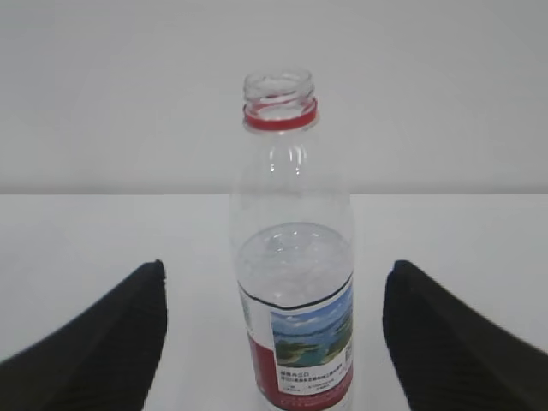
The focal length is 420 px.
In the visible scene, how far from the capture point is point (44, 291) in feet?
1.34

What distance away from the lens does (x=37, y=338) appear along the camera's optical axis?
361 millimetres

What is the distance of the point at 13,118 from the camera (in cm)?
50.8

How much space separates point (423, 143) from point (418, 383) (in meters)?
0.40

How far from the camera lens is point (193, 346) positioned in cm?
33.9

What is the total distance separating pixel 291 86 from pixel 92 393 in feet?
0.43

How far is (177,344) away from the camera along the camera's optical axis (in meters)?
0.34

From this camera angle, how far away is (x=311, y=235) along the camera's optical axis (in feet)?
0.65

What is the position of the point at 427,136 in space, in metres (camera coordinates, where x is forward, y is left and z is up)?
(0.456, -0.164, 0.058)

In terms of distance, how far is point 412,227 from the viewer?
436 millimetres

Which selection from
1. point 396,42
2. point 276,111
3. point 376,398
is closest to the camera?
point 276,111

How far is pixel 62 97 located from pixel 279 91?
0.40 metres

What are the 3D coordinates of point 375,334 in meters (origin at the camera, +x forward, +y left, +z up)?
(0.333, -0.078, -0.114)

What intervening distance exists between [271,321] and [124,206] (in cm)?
36.4

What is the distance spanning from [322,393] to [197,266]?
20.9 cm

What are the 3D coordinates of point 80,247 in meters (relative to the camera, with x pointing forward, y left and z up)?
(0.463, 0.214, -0.062)

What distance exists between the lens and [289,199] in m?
0.19

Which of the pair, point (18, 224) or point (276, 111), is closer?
point (276, 111)

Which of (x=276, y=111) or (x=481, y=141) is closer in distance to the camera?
(x=276, y=111)

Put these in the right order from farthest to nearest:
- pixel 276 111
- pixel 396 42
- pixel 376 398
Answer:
1. pixel 396 42
2. pixel 376 398
3. pixel 276 111

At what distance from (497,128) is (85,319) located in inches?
17.86

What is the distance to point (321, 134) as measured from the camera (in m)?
0.47
